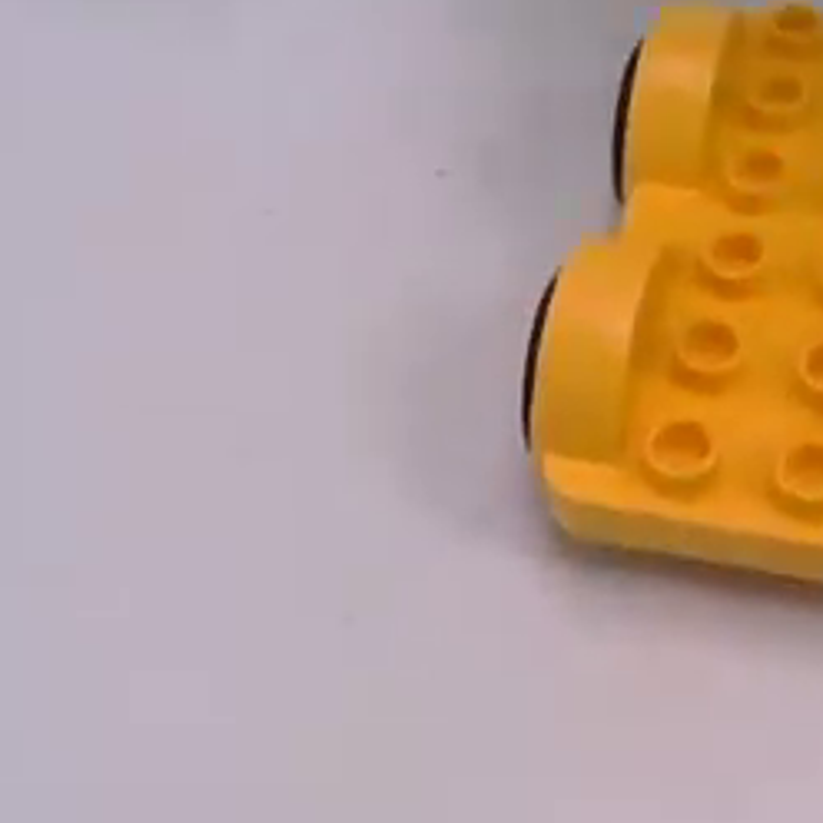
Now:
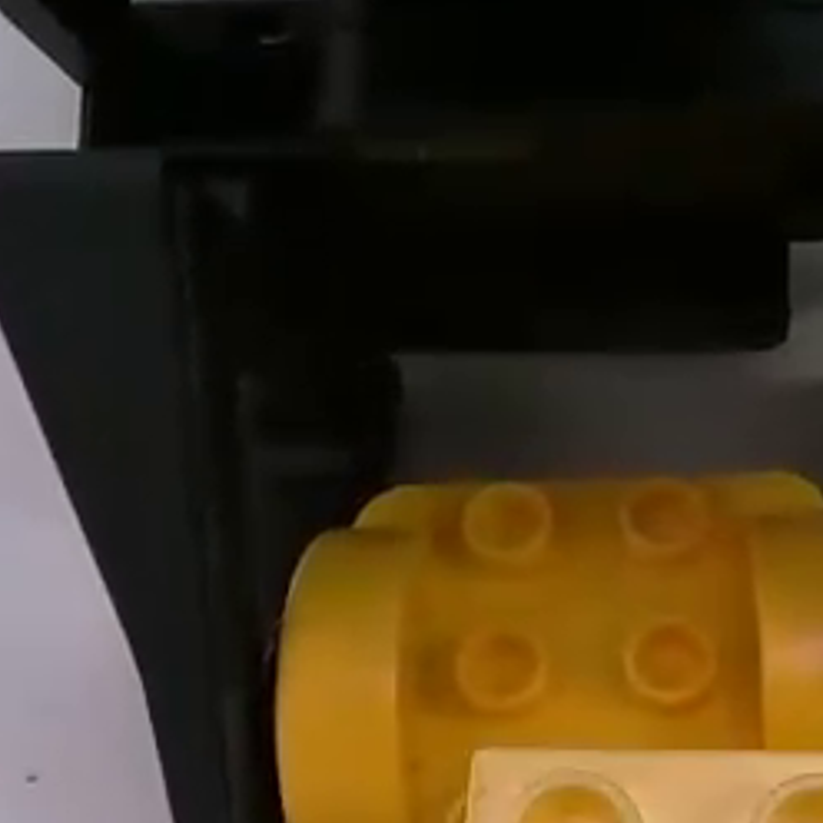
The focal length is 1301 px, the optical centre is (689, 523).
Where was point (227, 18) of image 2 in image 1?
out of view
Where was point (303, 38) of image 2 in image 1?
out of view
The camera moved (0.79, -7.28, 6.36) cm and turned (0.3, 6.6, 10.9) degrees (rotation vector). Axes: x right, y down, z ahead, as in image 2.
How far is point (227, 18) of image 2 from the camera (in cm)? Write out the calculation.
In image 1: out of view, so can't triangulate
Estimated depth: about 10.5 cm
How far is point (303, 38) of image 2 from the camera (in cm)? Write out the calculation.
In image 1: out of view, so can't triangulate
Estimated depth: about 10.4 cm
